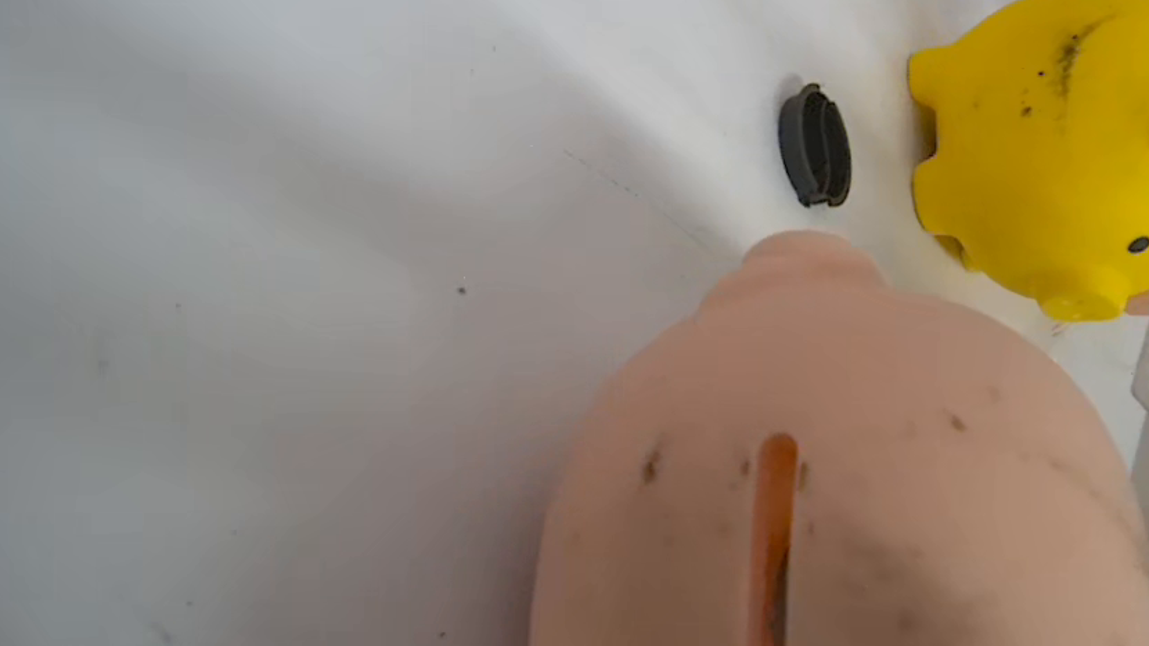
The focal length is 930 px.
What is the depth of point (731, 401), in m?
0.117
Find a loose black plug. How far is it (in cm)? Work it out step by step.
Location: (816, 148)
Edges: (804, 85), (824, 207)
Apparent size = sqrt((824 - 804)^2 + (207 - 85)^2) = 124 px
Actual size: about 3.4 cm
Distance = focal length * actual size / apparent size = 930 * 3.4 / 124 = 25.5 cm
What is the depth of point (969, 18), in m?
0.448
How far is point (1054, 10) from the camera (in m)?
0.331
